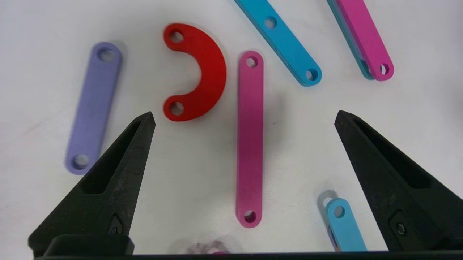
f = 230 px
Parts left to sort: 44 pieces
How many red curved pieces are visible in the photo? There is one red curved piece.
wondering how long the pink strip located at (249, 141) is
Use centimeters. A rough figure will do. 13 cm
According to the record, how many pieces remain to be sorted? There are 44 pieces left to sort.
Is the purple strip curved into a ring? No
Determine the physical width of the pink strip located at (249, 141). Use centimeters. A rough figure will do. 2 cm
Tell me the distance between the camera and the pink strip located at (249, 141). Use centimeters. A rough figure will do. 17 cm
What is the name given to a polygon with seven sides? A heptagon
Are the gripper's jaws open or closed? Open
